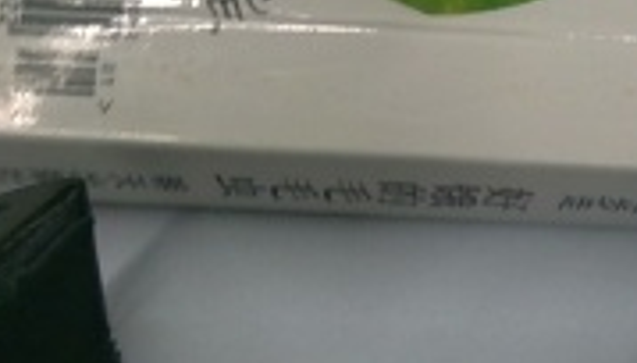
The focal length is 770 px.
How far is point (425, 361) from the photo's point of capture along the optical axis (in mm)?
92

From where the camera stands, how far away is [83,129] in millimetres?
87

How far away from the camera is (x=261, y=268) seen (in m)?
0.099

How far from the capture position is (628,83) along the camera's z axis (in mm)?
86

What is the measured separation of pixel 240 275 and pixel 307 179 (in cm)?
1.7

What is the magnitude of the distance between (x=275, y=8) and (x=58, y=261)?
0.113 feet

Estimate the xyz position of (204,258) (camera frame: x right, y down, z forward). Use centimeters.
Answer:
(-1.4, 1.0, 10.1)

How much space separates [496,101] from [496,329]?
28 millimetres

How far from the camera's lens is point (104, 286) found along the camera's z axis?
0.100m

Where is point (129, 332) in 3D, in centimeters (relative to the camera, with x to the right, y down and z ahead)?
(-2.3, 1.9, 9.7)

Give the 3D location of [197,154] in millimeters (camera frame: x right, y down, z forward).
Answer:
(-13, -3, 90)

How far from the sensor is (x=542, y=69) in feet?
0.285

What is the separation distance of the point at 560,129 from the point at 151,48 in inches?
1.87

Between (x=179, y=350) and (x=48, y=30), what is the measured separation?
40 mm

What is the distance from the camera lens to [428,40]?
0.273 ft

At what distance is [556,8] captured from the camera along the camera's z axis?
85mm

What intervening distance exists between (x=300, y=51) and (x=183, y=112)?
0.015 m

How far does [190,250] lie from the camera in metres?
0.102
